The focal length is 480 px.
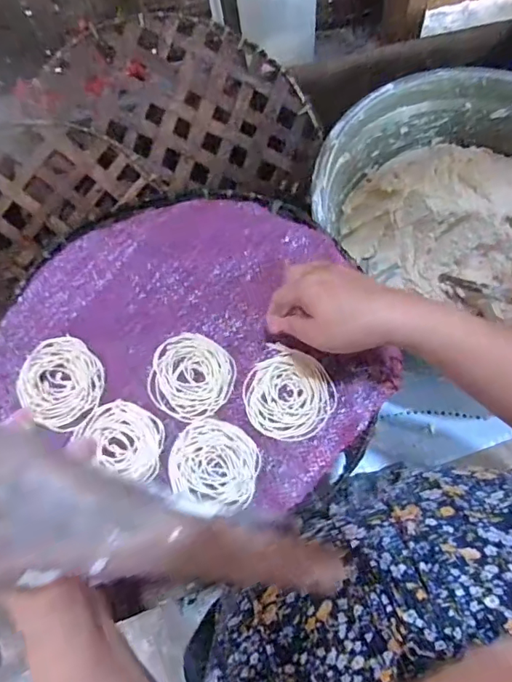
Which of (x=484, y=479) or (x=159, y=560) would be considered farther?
(x=484, y=479)

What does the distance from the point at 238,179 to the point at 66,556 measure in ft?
1.722

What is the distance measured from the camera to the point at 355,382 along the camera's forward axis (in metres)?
0.427

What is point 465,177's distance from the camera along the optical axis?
2.110 feet

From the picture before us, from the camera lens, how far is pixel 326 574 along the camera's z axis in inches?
9.06

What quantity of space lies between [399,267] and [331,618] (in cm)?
53.8

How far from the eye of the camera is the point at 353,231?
0.695m

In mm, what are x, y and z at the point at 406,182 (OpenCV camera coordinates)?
(207, -216, 643)

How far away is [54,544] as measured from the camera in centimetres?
22.0

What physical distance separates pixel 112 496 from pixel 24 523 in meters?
0.036

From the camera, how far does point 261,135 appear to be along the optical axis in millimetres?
637

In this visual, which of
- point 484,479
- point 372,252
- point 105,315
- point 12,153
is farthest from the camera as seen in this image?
point 372,252

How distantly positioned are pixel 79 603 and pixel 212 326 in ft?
0.822

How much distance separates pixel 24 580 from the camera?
0.217 meters

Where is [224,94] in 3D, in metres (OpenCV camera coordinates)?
(-0.037, -0.311, 0.622)

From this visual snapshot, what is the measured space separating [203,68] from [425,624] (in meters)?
0.631

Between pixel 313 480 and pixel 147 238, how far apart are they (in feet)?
0.957

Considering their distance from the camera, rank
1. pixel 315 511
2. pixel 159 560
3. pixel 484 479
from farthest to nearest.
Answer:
pixel 315 511 > pixel 484 479 > pixel 159 560

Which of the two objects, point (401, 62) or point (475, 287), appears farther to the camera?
point (401, 62)

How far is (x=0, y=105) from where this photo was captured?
30.11 inches

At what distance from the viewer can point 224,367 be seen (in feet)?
1.473

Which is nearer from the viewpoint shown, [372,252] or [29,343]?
[29,343]

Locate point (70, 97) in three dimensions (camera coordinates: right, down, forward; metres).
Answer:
(-0.215, -0.287, 0.601)
